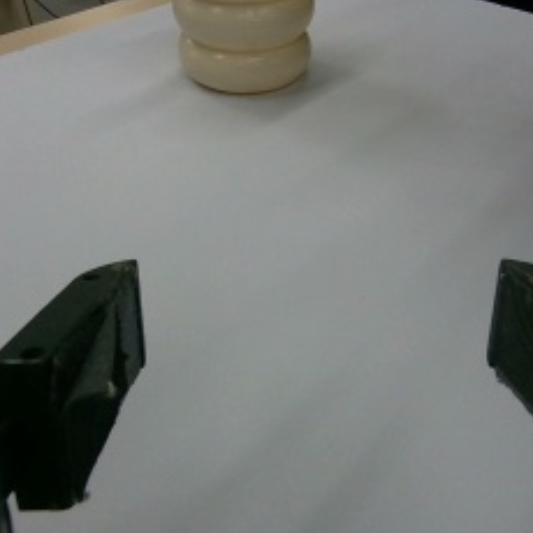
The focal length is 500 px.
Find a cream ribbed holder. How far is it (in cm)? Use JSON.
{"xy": [242, 15], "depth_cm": 33.1}
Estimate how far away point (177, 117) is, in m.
0.357
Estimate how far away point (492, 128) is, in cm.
35.3
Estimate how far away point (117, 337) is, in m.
0.087
